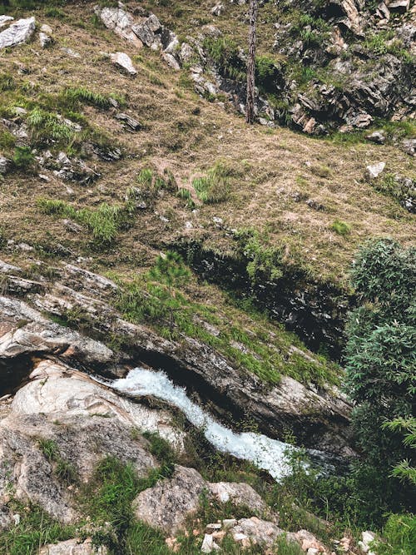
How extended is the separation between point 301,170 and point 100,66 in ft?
49.4

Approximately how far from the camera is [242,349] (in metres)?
10.6

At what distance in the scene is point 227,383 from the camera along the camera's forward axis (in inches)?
388

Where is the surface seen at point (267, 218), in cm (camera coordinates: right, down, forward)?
(264, -262, 1407)

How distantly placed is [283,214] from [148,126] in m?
9.98

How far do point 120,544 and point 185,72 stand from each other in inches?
1087

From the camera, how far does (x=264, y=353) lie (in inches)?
422

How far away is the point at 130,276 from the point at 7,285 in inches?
146

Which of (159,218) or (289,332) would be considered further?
(159,218)

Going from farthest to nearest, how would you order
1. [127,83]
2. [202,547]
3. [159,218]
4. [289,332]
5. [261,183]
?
[127,83], [261,183], [159,218], [289,332], [202,547]

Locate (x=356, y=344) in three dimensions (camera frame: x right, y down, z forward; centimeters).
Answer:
(376, 170, 802)

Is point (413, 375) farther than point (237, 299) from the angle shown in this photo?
No

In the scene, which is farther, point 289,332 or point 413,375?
point 289,332

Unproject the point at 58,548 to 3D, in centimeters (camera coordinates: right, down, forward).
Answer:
(-226, 410, 479)

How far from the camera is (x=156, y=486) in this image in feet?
20.9

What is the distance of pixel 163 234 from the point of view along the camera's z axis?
13.5 metres

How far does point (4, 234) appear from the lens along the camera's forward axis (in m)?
10.6

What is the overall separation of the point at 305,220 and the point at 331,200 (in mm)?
2563

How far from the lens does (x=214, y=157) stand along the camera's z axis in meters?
18.2

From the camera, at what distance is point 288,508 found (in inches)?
284

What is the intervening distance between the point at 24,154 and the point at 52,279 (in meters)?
6.58

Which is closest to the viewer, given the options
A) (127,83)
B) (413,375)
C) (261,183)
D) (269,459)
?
(413,375)

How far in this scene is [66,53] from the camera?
2080cm
